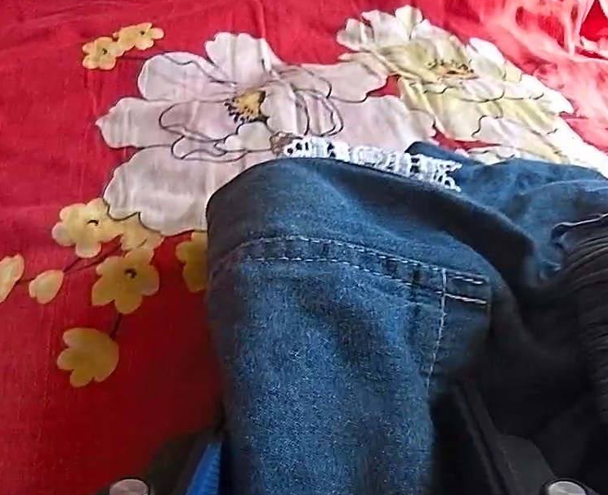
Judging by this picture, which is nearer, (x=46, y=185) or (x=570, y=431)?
(x=570, y=431)

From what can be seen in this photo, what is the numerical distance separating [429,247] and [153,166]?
0.13 m

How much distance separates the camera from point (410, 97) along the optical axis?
264 mm

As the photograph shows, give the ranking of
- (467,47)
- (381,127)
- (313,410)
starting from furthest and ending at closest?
(467,47) > (381,127) > (313,410)

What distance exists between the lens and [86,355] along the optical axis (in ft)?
0.51

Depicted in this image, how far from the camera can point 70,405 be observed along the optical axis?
0.470ft

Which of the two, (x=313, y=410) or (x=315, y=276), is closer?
(x=313, y=410)

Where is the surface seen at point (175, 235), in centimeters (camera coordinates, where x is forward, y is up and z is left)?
(18.8, 0.5, 4.9)

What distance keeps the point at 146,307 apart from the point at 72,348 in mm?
30

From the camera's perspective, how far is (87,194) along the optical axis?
0.20 metres

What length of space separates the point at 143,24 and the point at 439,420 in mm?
263

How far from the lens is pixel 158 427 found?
0.14 m

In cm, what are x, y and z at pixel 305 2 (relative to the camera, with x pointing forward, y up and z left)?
(31.9, 16.9, 0.2)

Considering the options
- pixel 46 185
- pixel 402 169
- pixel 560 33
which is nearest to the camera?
pixel 402 169

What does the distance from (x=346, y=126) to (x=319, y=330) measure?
0.491ft

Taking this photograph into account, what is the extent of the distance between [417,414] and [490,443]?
1.9 cm

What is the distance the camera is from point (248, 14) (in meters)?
0.29

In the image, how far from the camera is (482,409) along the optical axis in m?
0.10

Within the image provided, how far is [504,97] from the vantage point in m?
0.29

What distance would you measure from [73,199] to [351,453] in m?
0.16

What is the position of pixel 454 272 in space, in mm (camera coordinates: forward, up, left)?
(130, -7, -40)

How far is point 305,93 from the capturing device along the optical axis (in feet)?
0.83
